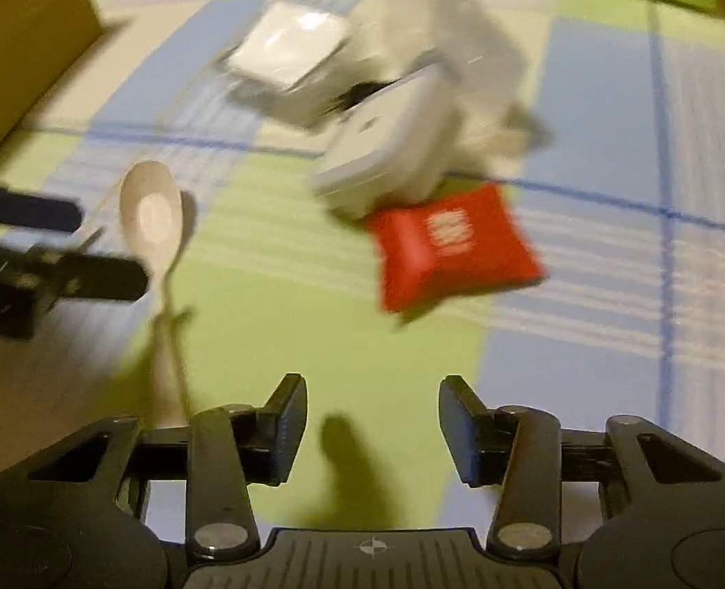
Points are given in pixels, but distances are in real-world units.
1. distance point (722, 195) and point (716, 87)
approx. 10cm
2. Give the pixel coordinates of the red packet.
(453, 245)
